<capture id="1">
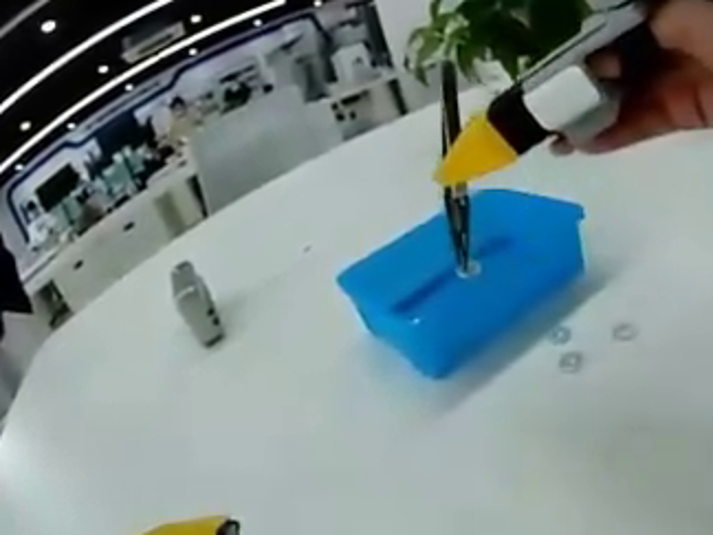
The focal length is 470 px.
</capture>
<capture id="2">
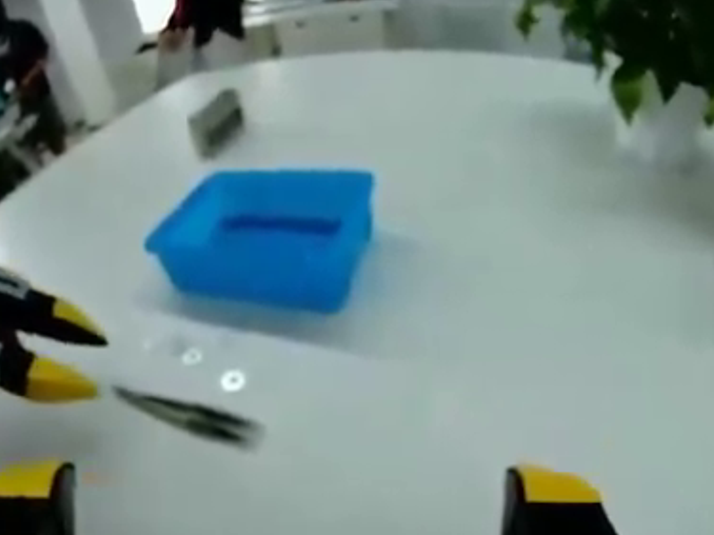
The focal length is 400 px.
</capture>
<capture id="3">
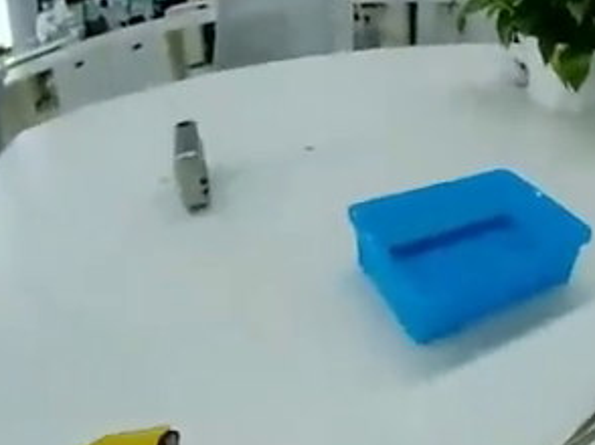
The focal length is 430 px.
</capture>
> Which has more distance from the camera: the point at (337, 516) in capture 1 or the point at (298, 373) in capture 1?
The point at (298, 373) in capture 1.
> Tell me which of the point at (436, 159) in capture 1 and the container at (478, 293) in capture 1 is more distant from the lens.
The point at (436, 159) in capture 1.
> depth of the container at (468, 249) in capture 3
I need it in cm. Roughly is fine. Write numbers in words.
Thirty-six centimetres.
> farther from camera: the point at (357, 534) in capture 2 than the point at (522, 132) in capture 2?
Nope.
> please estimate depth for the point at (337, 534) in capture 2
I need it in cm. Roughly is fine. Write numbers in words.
Eighteen centimetres.
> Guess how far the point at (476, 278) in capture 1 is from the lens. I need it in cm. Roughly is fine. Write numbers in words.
Thirty-nine centimetres.
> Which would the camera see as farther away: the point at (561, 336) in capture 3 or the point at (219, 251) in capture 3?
The point at (219, 251) in capture 3.
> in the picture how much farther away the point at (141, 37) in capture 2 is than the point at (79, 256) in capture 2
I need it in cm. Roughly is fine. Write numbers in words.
Two hundred ninety-two centimetres.
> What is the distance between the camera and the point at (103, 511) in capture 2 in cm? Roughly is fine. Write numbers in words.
Eighteen centimetres.
